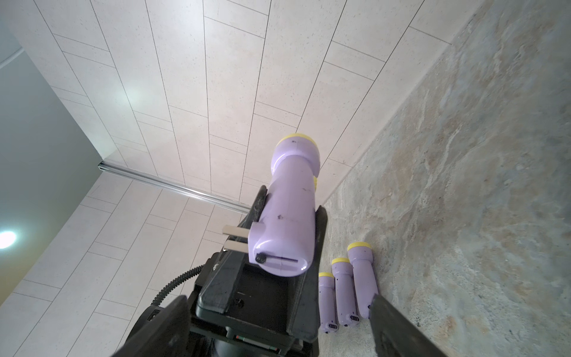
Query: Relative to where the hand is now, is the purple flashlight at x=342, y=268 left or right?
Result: right
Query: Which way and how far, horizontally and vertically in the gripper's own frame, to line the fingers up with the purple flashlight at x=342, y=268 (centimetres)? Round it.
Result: right by 14, then down by 26
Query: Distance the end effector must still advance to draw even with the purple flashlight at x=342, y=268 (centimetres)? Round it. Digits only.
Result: 26
